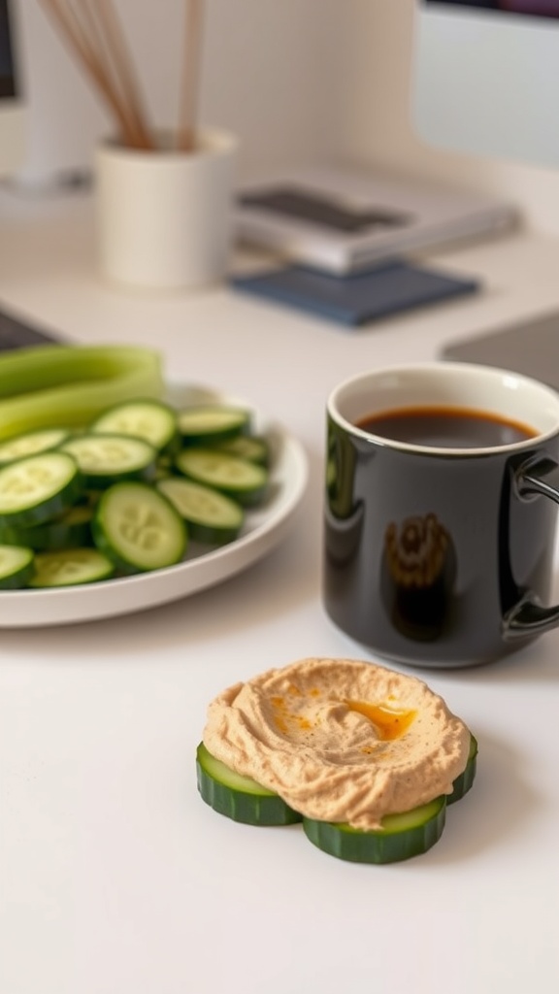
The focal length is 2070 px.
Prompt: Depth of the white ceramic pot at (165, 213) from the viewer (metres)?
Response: 1.235 metres

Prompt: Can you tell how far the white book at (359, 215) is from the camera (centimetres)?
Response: 132.4 centimetres

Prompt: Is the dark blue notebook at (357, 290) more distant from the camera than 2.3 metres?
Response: No

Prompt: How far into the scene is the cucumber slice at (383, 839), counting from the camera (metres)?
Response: 0.741 metres

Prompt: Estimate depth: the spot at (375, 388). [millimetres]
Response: 867 millimetres

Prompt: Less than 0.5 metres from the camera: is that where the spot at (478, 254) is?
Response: No

